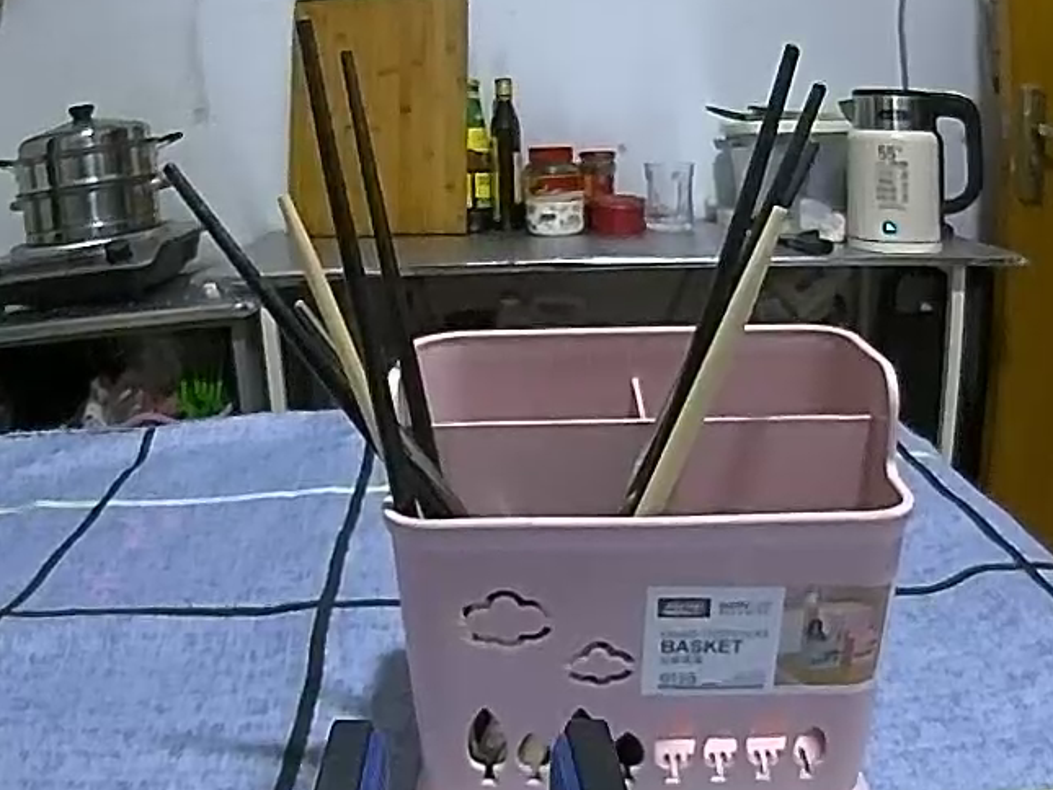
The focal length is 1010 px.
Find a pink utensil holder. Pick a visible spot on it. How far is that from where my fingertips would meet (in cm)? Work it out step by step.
Where the fingertips would meet: at (467, 784), depth: about 12.9 cm
Pink utensil holder: at (715, 634), depth: about 26.7 cm
Forward = object depth - fingertip depth = 26.7 - 12.9 = 13.8 cm
Right of the fingertips: about 6.9 cm
Down from the fingertips: about -0.2 cm
Straight-line distance = sqrt(forward^2 + right^2 + down^2) = sqrt(13.8^2 + 6.9^2 + (-0.2)^2) = 15.4 cm
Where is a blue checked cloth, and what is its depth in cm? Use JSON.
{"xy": [136, 634], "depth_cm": 43.6}
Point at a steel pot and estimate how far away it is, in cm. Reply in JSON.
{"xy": [80, 177], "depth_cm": 140.9}
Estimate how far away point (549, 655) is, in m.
0.275
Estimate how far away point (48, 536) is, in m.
0.545
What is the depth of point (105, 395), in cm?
144.3
